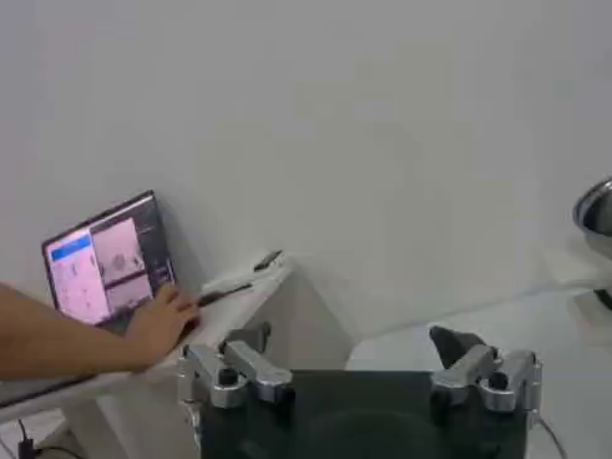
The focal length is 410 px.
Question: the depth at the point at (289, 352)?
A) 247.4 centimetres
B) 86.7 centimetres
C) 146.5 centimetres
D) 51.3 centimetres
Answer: B)

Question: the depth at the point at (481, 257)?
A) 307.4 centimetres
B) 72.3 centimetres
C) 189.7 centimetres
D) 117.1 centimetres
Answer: B)

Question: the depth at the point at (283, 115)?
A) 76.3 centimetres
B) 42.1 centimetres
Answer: A)

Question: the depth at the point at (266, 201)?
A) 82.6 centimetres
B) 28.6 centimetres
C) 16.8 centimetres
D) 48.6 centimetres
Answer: A)

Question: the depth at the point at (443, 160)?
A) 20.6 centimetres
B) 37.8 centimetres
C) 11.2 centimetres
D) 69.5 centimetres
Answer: D)

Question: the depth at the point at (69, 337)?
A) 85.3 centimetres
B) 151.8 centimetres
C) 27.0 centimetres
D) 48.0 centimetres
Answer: D)

